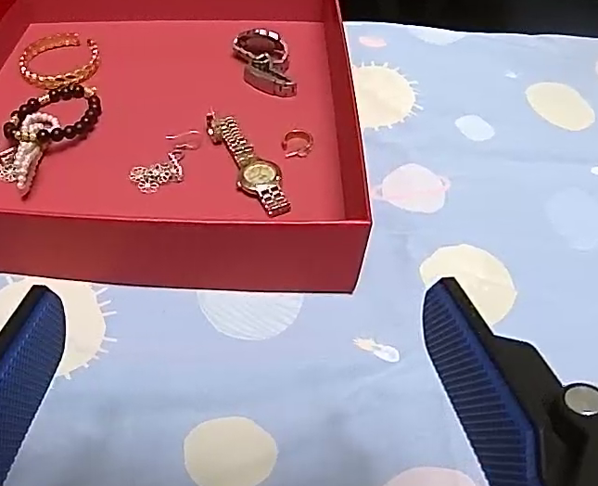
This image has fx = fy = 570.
The distance from the camera to the spot at (413, 18) exceeds that to the spot at (2, 34) by 68.3 cm.
Seen from the camera, the spot at (171, 412) lies at a depth of 21.9 cm.
The distance separating the spot at (413, 18) and the spot at (2, 34) is roughly 85.9 cm.
